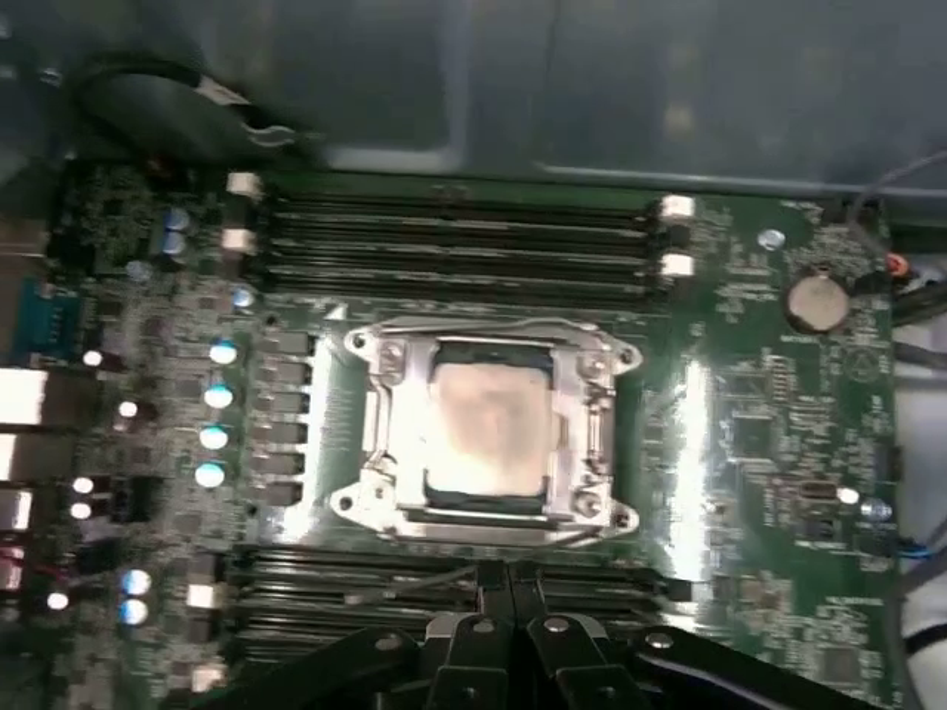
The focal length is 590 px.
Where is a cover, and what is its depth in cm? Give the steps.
Pixel: (589, 403)
Opposite edges: (481, 545), (485, 323)
Apparent span = √((485 − 481)² + (545 − 323)²) = 222 px
Actual span ≈ 7.5 cm
Depth = focal length × actual span ÷ apparent span = 590 × 7.5 ÷ 222 = 19.9 cm
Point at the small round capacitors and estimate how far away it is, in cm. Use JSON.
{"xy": [221, 391], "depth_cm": 19.6}
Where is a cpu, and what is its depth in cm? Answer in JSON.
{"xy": [486, 428], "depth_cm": 19.6}
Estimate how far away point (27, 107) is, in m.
0.162
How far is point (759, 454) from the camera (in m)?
0.202
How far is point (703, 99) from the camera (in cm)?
16.3
